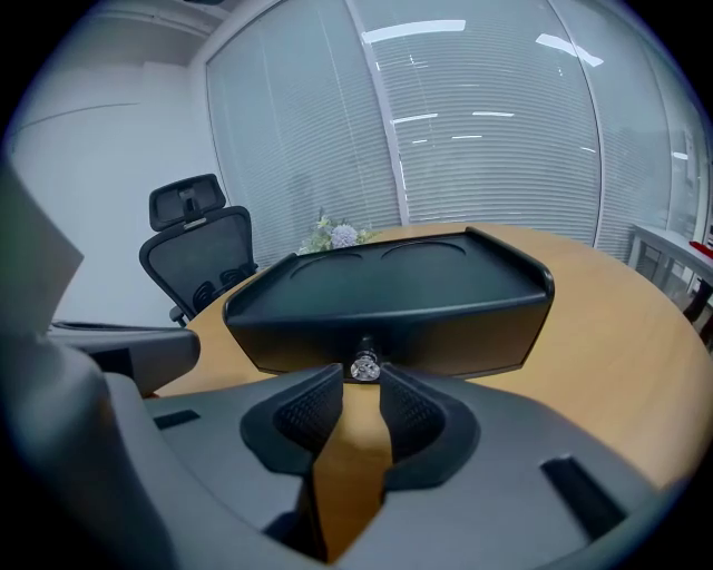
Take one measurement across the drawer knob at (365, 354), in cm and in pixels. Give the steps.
Actual size: about 2.7 cm
Edge pixels: (365, 335), (365, 382)
Size in pixels = 382 - 335 = 47 px
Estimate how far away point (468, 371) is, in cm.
9.7
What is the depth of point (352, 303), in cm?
10.2
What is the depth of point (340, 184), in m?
0.70
